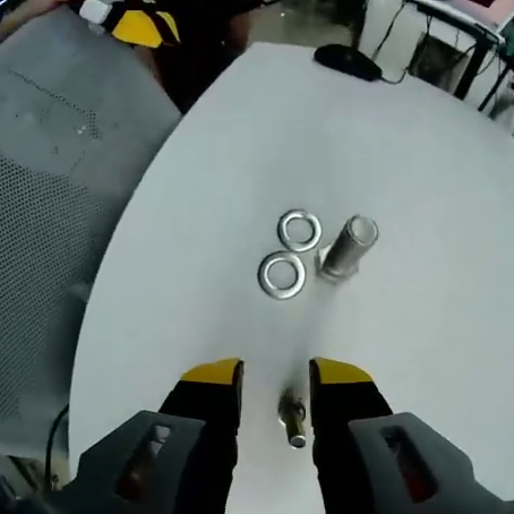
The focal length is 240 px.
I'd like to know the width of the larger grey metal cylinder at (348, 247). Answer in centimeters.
1.9

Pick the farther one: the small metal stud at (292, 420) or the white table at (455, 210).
white table

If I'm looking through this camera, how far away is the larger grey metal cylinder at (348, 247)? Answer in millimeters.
128

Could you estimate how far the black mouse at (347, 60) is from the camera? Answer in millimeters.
258

